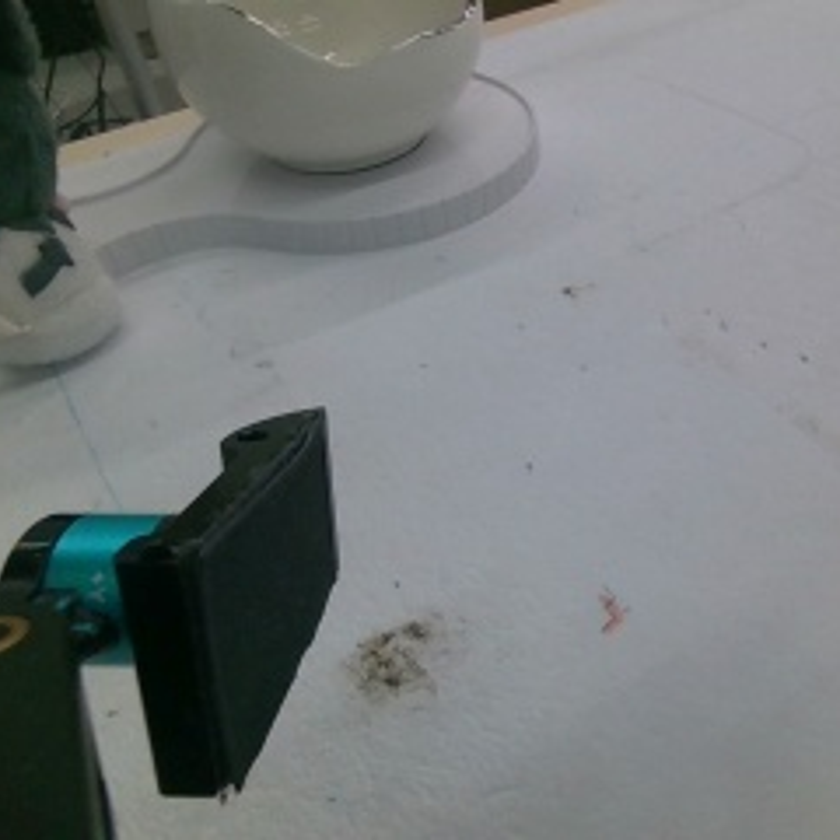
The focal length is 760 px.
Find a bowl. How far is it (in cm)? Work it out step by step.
Position in the image: (323, 78)
Edges: (176, 85), (463, 85)
Size in pixels = 463 − 176 = 287 px
True size ≈ 11.4 cm
Distance from the camera = focal length × true size ÷ size in pixels = 760 × 11.4 ÷ 287 = 30.2 cm
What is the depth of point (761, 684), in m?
0.172
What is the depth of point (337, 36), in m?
0.362
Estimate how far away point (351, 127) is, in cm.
30.2
